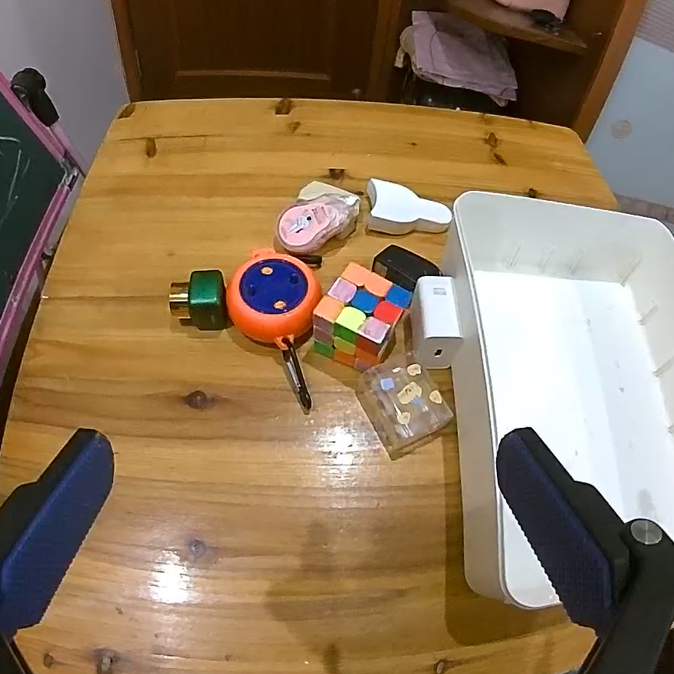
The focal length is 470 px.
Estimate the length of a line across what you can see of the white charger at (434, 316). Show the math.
True size ≈ 7.3 cm
Endpoints: (431, 277), (439, 369)
Apparent size = sqrt((439 - 431)^2 + (369 - 277)^2) = 92 px
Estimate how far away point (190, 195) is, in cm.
47.3
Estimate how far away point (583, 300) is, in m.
0.409
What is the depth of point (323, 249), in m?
0.436
